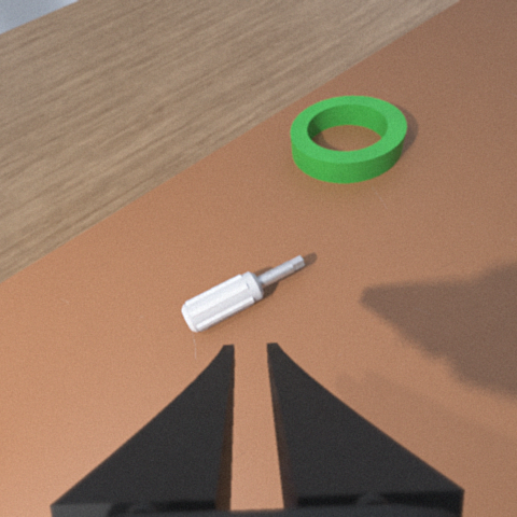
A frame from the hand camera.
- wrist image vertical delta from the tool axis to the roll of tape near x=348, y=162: up 9.1 centimetres
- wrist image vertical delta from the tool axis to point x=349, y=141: up 11.6 centimetres
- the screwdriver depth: 25.9 centimetres
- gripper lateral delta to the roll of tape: right 9.0 centimetres
